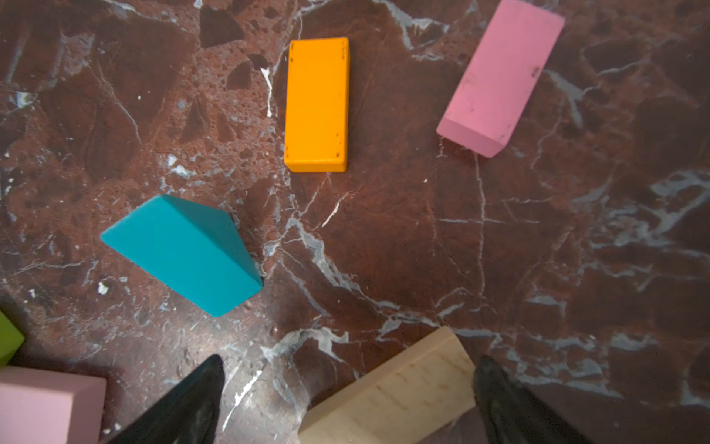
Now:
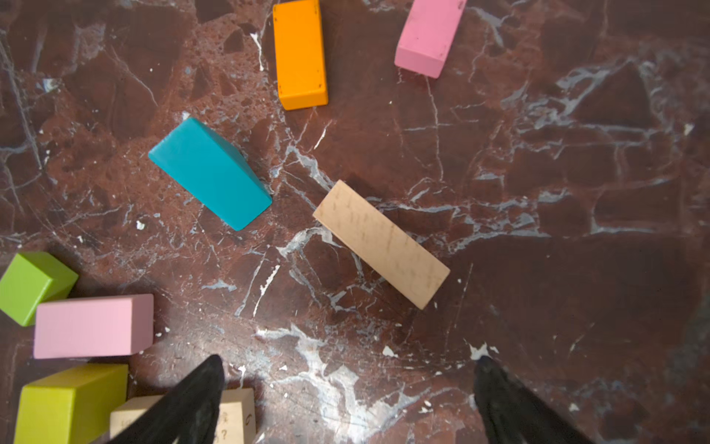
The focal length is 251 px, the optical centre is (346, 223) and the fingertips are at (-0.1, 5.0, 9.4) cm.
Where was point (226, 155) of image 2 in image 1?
[204, 238]
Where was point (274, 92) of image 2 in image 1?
[281, 147]
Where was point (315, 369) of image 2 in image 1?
out of view
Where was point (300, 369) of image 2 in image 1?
out of view
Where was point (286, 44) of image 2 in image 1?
[301, 94]
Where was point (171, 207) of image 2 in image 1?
[141, 272]
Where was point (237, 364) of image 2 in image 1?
out of view
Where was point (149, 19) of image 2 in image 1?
[145, 35]
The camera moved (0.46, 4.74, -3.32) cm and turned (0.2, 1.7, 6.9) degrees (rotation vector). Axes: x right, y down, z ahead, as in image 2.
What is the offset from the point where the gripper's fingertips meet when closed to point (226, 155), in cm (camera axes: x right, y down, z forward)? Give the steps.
In image 1: (204, 238)
Lens distortion: small
With the camera's turn undone = (204, 238) rotated by (-0.2, -1.7, -6.9) degrees = (197, 257)
Shift in y = 257 - 155 = 102 px
Pixels from centre = 257 - 223 = 34 px
Depth = (focal length * move down - pixels from centre * move ahead) / shift = (251 * 4.74 - 34 * (-3.32)) / 102 = (1189.74 - (-112.88)) / 102 = 1302.62 / 102 = 12.8 cm
Right of the camera: about -6.1 cm
Down from the camera: about -3.2 cm
Offset = (right, down, depth) - fingertips = (-6.1, -3.2, 12.8) - (-0.1, 5.0, 9.4) = (-6.0, -8.2, 3.4) cm
If I closed now, would that point be between the fingertips? no
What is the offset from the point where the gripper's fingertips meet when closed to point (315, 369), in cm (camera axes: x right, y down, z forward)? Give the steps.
In image 1: out of view, so can't triangulate
Depth by eye: about 14.4 cm
Right of the camera: about -1.8 cm
Down from the camera: about 7.8 cm
Offset = (right, down, depth) - fingertips = (-1.8, 7.8, 14.4) - (-0.1, 5.0, 9.4) = (-1.7, 2.8, 5.0) cm
If I closed now, would that point be between the fingertips? no
